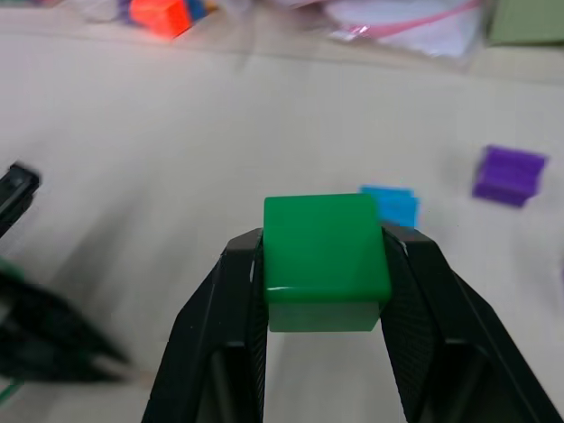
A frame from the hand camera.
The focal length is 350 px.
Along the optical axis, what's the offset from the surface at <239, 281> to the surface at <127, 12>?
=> ~406 millimetres
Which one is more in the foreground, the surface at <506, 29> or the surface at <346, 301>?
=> The surface at <346, 301>
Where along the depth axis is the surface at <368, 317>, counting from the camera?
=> ~87 millimetres
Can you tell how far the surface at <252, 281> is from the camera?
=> ~67 millimetres
